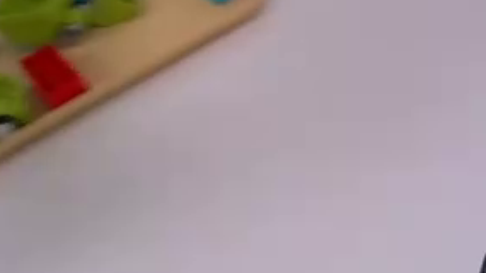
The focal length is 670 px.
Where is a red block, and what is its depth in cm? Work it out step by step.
Position in the image: (57, 81)
Edges: (34, 87), (69, 64)
Apparent size = √((69 − 34)² + (87 − 64)²) = 42 px
Actual size ≈ 3.1 cm
Depth = focal length × actual size / apparent size = 670 × 3.1 / 42 = 49.5 cm
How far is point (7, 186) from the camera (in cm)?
45.6
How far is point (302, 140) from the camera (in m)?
0.399
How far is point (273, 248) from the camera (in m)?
0.348
